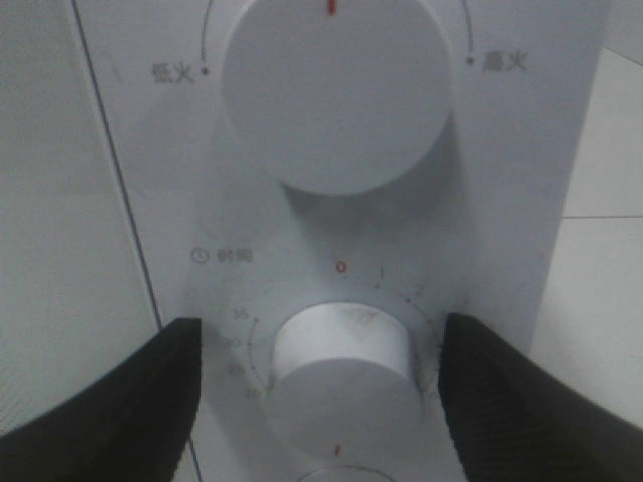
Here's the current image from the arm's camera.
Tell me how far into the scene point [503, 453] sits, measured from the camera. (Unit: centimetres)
8.8
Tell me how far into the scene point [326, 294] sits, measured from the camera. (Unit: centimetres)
11.9
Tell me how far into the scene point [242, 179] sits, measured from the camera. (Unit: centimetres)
10.5
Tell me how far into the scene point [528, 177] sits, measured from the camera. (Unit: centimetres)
10.2
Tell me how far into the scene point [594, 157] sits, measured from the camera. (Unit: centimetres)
48.9
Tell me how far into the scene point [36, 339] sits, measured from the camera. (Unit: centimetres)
13.3
